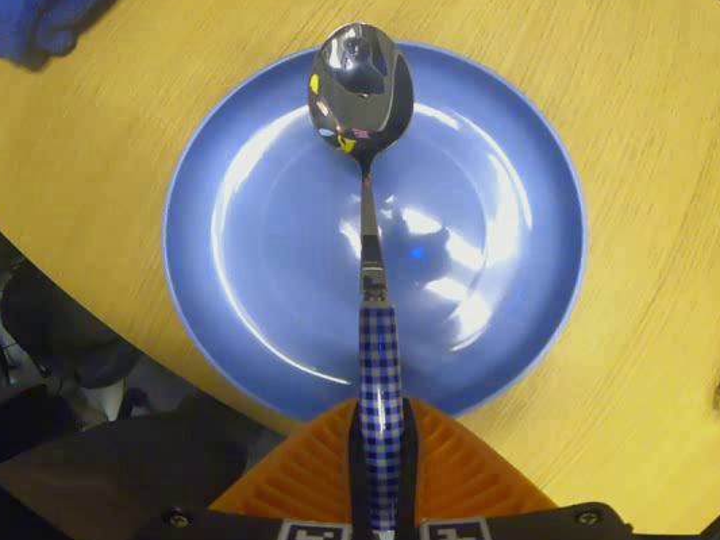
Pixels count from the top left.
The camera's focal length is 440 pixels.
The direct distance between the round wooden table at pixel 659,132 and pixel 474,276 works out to 6.2 inches.
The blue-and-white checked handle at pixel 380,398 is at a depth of 5.0 inches.
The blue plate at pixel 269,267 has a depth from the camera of 9.0 inches.
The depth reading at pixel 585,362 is 8.8 inches.
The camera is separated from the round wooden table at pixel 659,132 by 8.3 inches.
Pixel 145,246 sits 9.6 inches from the camera.
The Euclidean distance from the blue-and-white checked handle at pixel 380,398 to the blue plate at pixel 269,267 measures 4.8 inches.
